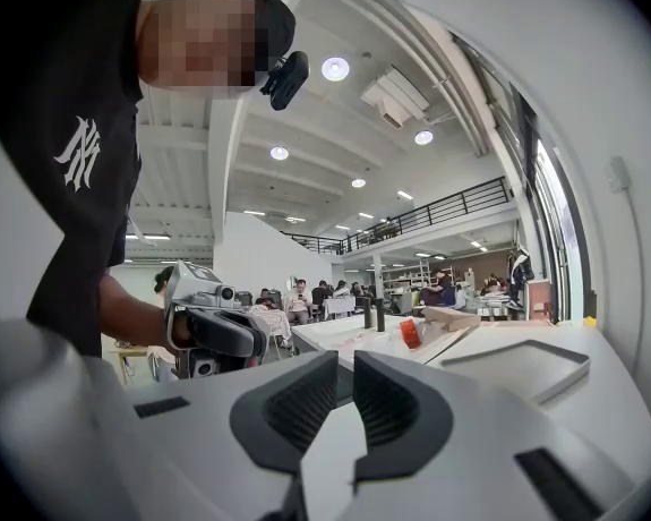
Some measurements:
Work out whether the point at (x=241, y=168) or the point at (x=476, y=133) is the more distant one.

point at (x=241, y=168)

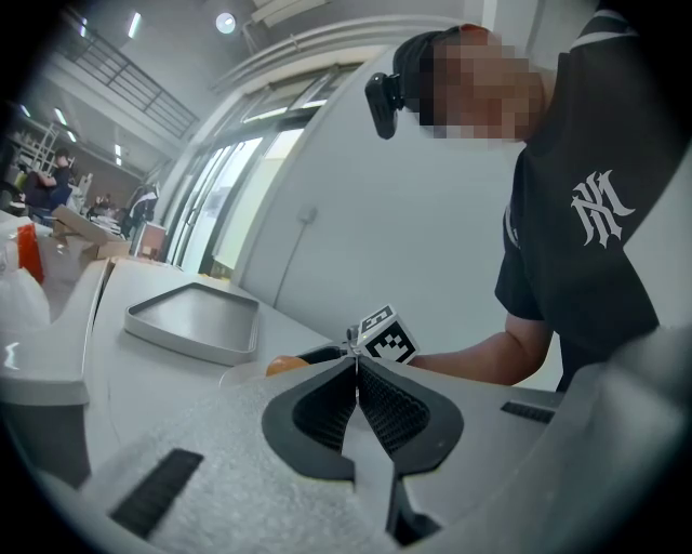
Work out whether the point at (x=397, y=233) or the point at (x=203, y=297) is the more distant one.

point at (x=397, y=233)

